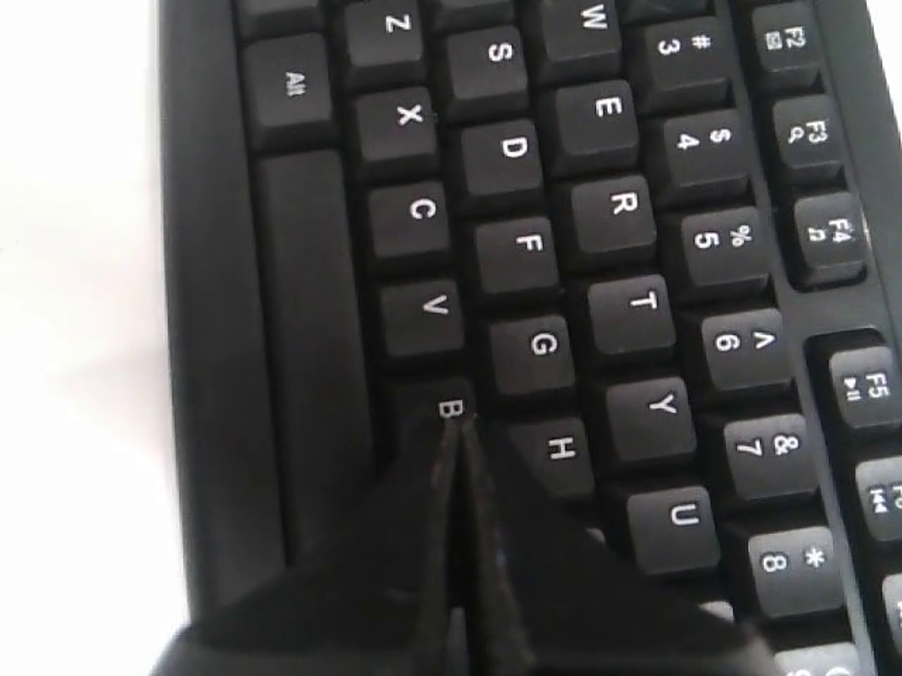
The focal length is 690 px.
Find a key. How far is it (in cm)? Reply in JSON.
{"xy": [286, 71], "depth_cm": 13.4}
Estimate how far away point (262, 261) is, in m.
0.131
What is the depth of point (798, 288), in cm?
12.7
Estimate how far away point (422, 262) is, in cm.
12.8
